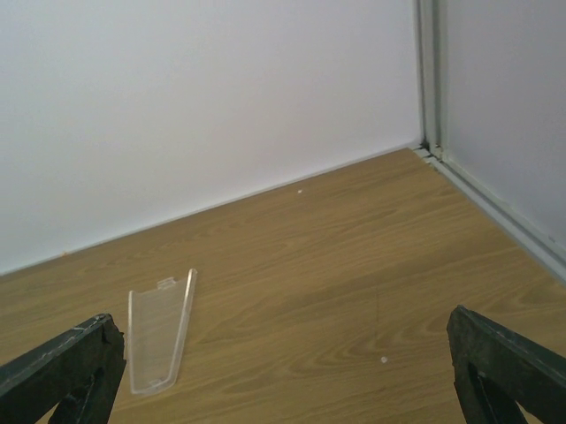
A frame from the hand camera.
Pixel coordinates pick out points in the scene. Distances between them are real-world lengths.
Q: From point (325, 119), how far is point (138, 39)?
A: approximately 26.9 cm
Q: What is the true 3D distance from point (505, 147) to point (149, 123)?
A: approximately 45.8 cm
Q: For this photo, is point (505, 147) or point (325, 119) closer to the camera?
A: point (505, 147)
